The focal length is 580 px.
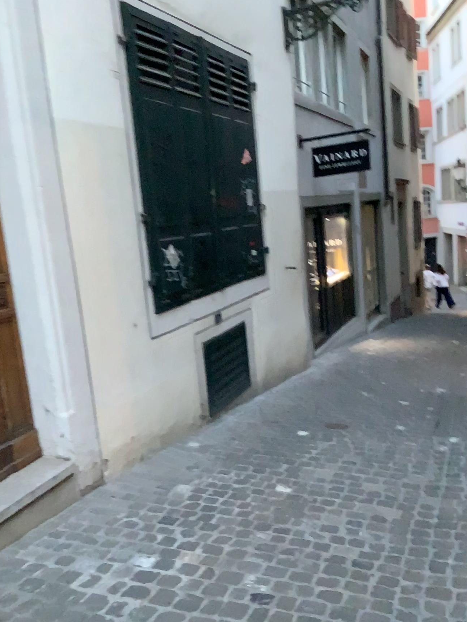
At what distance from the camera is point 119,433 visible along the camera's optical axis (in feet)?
11.9

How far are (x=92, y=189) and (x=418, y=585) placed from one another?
8.56ft

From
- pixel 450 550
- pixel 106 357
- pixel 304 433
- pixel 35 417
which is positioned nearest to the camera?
pixel 450 550

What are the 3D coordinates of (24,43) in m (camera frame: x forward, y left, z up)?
(2.92, 1.05, 1.35)

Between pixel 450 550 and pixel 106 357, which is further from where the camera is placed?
pixel 106 357

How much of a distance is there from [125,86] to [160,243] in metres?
1.05

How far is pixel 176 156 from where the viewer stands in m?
4.28

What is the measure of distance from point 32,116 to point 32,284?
867mm

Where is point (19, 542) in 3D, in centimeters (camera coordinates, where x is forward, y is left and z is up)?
(272, 102, -110)

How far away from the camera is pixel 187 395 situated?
4424 millimetres

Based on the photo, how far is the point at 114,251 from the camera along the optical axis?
358cm

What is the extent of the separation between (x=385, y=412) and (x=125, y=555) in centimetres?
285

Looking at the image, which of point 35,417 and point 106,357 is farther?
point 106,357

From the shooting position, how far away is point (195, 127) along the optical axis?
4.56 m

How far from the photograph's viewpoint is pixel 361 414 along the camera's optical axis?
188 inches

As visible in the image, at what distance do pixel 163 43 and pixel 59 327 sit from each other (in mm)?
2251

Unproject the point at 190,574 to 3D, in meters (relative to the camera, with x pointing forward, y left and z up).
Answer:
(2.41, 0.18, -1.10)

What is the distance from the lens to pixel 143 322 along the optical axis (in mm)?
3906

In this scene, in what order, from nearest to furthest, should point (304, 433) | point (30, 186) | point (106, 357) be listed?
point (30, 186), point (106, 357), point (304, 433)

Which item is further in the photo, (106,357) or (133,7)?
(133,7)

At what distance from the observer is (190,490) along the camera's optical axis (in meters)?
3.28

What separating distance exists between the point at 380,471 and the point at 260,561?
131cm

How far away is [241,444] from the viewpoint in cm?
411
